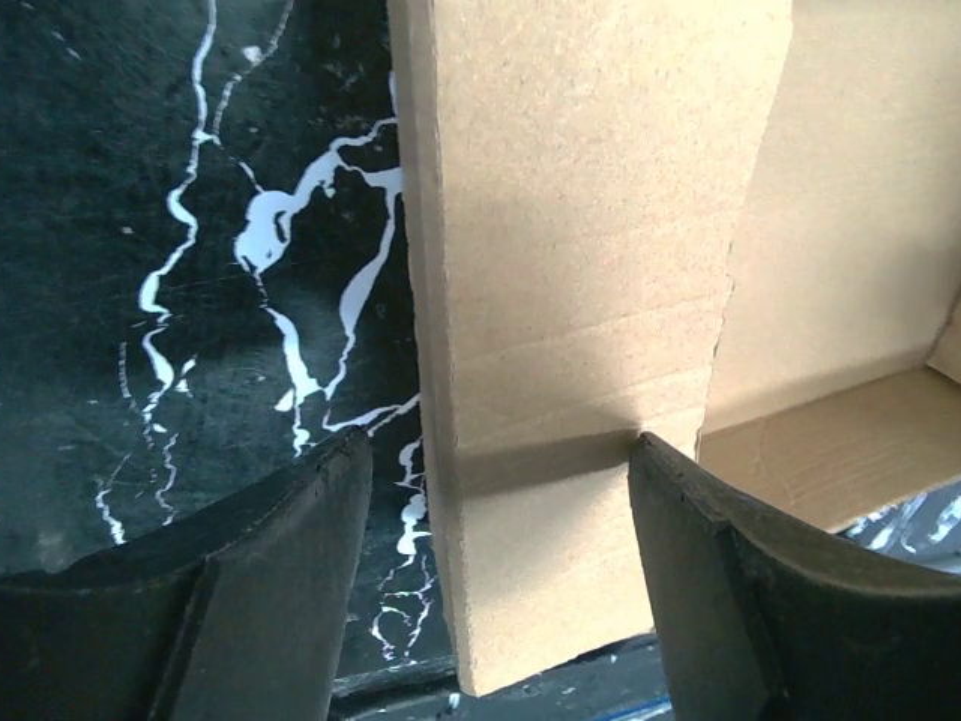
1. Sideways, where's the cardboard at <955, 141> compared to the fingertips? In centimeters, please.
16.6 cm right.
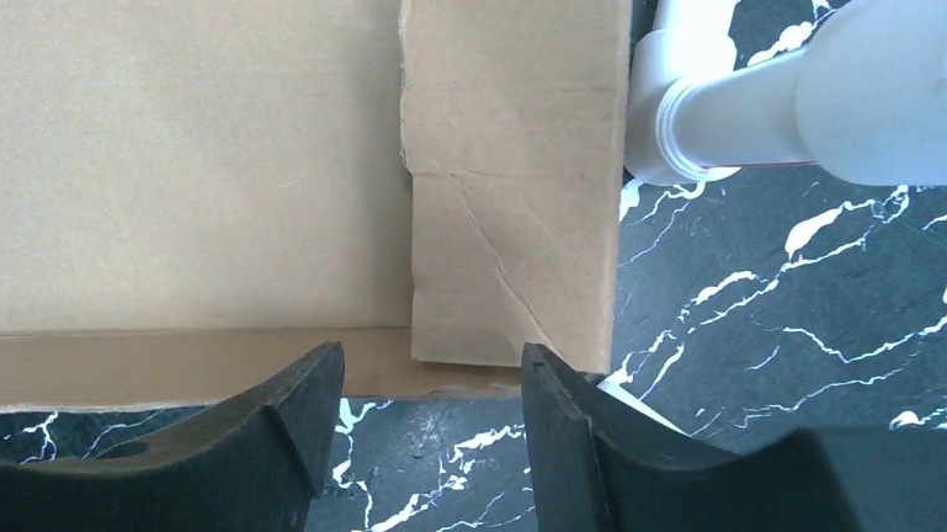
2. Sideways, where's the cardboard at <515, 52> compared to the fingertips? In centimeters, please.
2.5 cm right.
